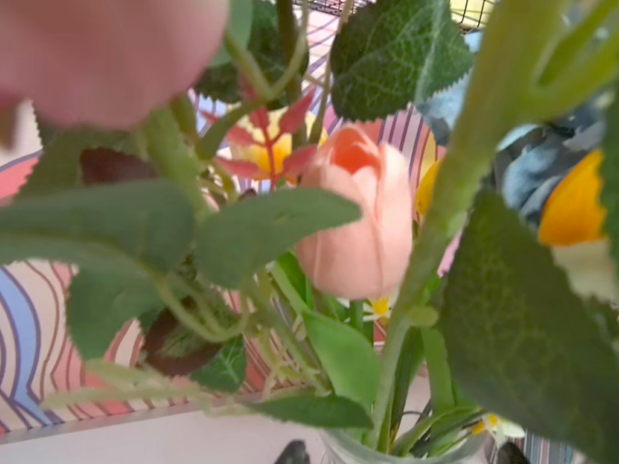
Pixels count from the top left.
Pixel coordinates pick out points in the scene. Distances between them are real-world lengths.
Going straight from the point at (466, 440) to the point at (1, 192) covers 40.6 centimetres.
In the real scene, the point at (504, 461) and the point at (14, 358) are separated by 46.8 centimetres, point to point.
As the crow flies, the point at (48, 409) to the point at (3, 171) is 21.4 centimetres.
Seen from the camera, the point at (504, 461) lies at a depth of 7.9 centimetres.
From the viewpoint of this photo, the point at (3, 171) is 39.3 centimetres away.
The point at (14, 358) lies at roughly 43.4 centimetres from the camera.
